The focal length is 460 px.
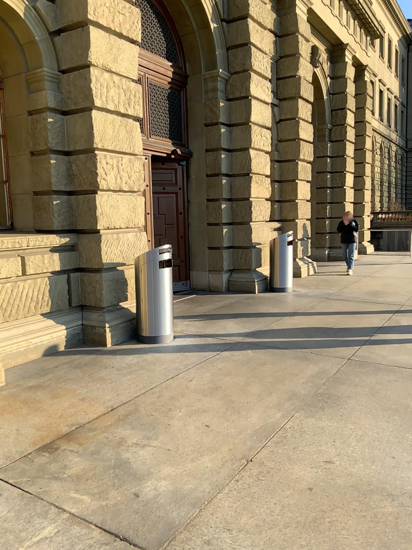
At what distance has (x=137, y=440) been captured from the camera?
11.0 ft

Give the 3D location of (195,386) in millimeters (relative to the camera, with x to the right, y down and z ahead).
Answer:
(-95, 1140, 4414)

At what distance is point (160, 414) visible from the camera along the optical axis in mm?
3809

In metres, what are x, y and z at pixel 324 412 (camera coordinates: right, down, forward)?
(0.98, 1.19, 3.77)

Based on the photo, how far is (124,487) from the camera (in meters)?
2.79

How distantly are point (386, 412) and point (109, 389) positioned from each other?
2.50 m

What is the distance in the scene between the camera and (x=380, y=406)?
3852mm

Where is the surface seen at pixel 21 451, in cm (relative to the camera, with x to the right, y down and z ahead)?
(-129, 128, 320)

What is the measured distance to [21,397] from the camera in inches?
164

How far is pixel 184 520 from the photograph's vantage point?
8.20ft

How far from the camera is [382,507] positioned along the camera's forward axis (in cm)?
257

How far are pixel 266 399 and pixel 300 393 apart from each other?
35 cm

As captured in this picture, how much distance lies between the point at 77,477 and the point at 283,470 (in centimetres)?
132

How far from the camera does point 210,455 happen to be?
3137mm

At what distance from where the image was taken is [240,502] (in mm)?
2635
